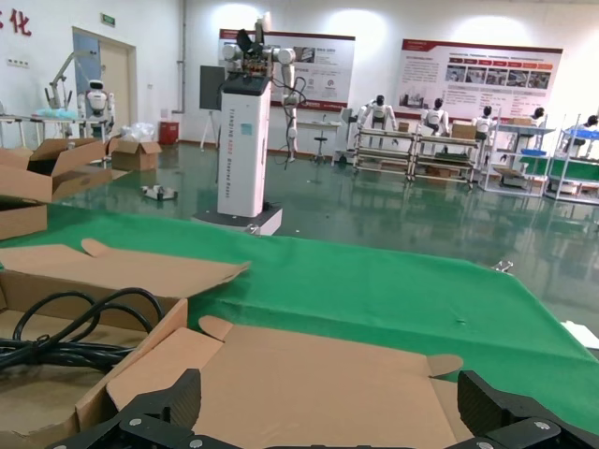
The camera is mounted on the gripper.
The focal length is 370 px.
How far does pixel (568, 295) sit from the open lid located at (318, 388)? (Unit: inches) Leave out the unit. 117.9
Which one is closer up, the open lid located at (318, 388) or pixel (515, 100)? open lid located at (318, 388)
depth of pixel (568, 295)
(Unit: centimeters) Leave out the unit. 263.8
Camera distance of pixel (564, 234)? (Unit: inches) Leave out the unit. 158.5
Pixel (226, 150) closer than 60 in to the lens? no
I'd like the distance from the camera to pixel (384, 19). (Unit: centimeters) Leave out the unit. 596.6
